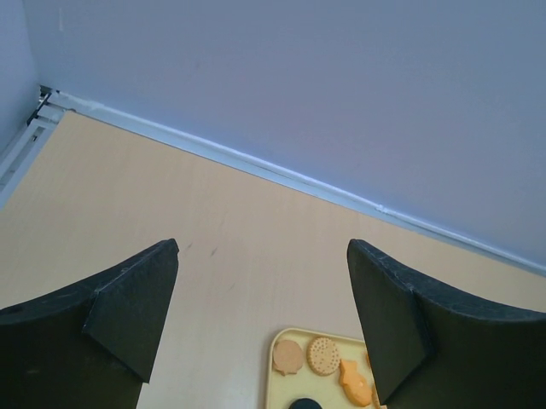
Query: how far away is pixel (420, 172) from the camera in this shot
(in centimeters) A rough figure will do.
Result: 59 cm
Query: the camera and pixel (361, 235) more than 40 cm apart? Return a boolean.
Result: true
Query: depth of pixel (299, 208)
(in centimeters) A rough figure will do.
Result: 57 cm
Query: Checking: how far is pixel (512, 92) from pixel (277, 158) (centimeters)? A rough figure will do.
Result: 36 cm
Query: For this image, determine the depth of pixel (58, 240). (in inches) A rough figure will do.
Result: 15 in
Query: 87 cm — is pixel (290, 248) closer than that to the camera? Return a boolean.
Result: true
